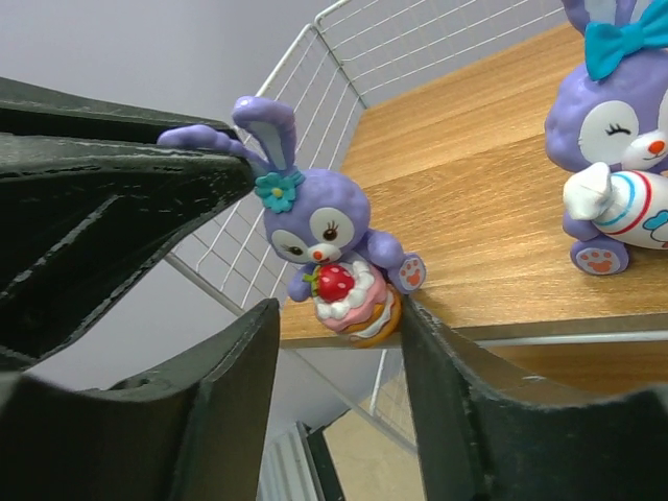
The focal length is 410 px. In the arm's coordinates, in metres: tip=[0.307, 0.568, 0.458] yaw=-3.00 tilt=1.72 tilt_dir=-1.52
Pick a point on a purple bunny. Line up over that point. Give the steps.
Purple bunny: pixel (316, 209)
Where the gripper would land: (338, 306)
Offset right in the picture ≈ 0.016 m (measured in the arm's xy plane; from this camera angle, the point appears left of the landing spot)
Offset up in the picture ≈ 0.002 m
Picture right, in the arm's axes = (cos(yaw), sin(yaw)) = (cos(-3.00), sin(-3.00)) = (-0.990, -0.141)
Picture up, in the arm's axes = (-sin(yaw), cos(yaw)) = (0.141, -0.990)
Move = offset right · picture right + offset up · picture up = 0.016 · (-0.990, -0.141) + 0.002 · (0.141, -0.990) = (-0.016, -0.004) m
New position = tip + move = (0.307, 0.568) + (-0.016, -0.004) = (0.291, 0.564) m
Distance to move = √((-0.016)² + (-0.004)²) = 0.016 m
Already lined up (within 0.02 m)? 0.016 < 0.02, so yes
